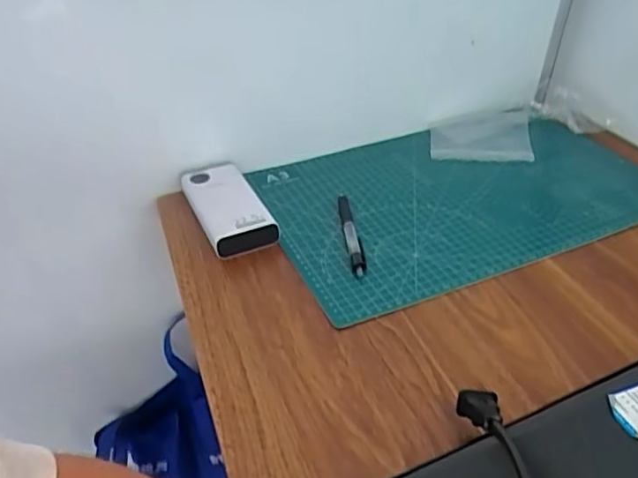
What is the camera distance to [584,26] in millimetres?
781

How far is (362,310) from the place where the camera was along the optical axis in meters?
0.521

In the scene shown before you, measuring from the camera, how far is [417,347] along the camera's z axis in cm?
48.8

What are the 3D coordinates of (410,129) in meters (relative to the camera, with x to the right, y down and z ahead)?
(0.128, -0.153, 0.816)

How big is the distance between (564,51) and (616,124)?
0.125 meters

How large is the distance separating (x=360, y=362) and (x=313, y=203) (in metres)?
0.253

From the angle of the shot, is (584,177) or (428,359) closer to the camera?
(428,359)

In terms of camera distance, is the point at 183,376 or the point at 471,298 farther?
the point at 183,376

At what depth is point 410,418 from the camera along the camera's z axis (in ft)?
1.409

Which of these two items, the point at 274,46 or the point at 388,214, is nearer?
the point at 274,46

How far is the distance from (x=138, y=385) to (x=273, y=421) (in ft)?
1.757

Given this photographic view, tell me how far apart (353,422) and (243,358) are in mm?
109

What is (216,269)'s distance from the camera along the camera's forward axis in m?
0.603

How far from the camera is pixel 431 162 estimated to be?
74.5cm

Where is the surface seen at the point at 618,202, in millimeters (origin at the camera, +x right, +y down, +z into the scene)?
(340, -42, 654)

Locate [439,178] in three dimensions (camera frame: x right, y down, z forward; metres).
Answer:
(0.145, -0.073, 0.707)

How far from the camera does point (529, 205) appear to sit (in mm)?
633

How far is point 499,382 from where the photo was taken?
45.1 centimetres

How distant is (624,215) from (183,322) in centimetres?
57.8

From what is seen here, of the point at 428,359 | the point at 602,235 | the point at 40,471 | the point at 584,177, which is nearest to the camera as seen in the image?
the point at 40,471

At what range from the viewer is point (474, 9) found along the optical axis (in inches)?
24.43

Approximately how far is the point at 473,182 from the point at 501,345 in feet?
0.886

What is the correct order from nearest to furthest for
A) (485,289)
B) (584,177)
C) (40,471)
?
(40,471) < (485,289) < (584,177)
